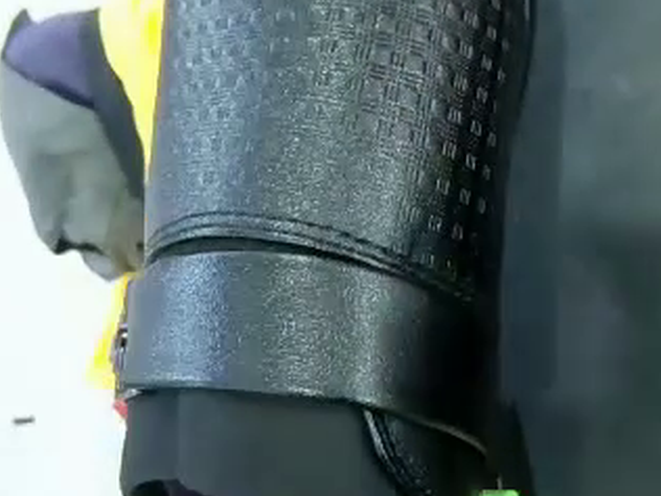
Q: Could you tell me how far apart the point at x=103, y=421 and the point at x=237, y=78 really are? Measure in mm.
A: Approx. 1711 millimetres
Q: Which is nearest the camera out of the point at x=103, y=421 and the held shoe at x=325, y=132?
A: The held shoe at x=325, y=132
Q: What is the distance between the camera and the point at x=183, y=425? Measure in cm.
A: Approx. 11.5 centimetres
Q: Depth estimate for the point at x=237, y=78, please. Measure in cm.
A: Approx. 13.1 centimetres
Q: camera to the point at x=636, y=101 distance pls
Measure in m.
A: Approx. 0.210 metres
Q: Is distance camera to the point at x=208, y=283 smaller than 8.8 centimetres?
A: No
